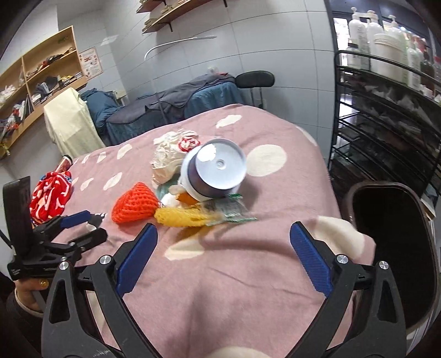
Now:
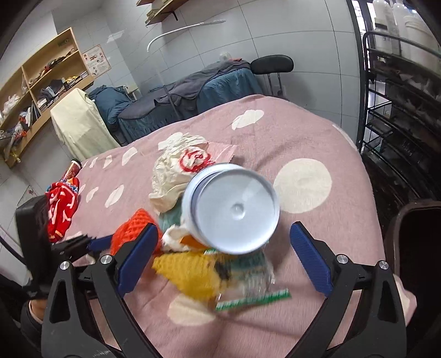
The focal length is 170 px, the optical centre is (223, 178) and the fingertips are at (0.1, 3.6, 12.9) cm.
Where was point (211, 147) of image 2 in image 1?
[200, 138]
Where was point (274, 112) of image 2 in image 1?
[249, 116]
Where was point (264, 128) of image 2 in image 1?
[240, 126]
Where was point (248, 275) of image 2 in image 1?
[228, 207]
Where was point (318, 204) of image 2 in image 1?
[276, 170]
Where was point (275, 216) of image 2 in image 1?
[244, 169]
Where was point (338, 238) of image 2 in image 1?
[290, 188]
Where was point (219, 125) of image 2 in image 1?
[205, 126]
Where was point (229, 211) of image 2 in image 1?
[215, 164]
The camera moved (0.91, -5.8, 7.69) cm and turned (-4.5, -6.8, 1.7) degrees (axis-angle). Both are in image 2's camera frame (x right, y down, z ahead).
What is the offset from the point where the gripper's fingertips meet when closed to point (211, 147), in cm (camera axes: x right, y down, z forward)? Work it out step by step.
In image 1: (200, 138)
Lens distortion: small
Corrected for the turn = (200, 138) rotated by (4.5, 6.8, -1.7) degrees = (219, 124)
Parallax in y = 124 - 147 = -23 px
Pixels from centre = 124 - 178 = -54 px
Depth = (focal length · move down - pixels from centre · move ahead) / parallax = (170 · (-5.8) - (-54) · 7.69) / (-23) = (-986 - (-415.26)) / (-23) = -570.74 / (-23) = 24.8 cm
Right of the camera = (x - centre x) · depth / focal length = (211 - 223) · 24.8 / 170 = -1.8 cm
Down from the camera = (y - centre y) · depth / focal length = (147 - 178) · 24.8 / 170 = -4.5 cm
From the fingertips = (right, down, depth) - fingertips = (-1.8, -4.5, 24.8) - (0.1, 3.6, 12.9) = (-1.9, -8.1, 11.9) cm
Between the fingers? no
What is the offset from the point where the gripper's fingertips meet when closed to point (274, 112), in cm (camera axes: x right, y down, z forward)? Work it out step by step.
In image 1: (249, 116)
Lens distortion: too large to triangulate
Depth by eye ≈ 27.9 cm
Right of the camera ≈ 9.1 cm
Down from the camera ≈ -11.8 cm
From the fingertips = (right, down, depth) - fingertips = (9.1, -11.8, 27.9) - (0.1, 3.6, 12.9) = (9.0, -15.4, 15.0) cm
Between the fingers? no
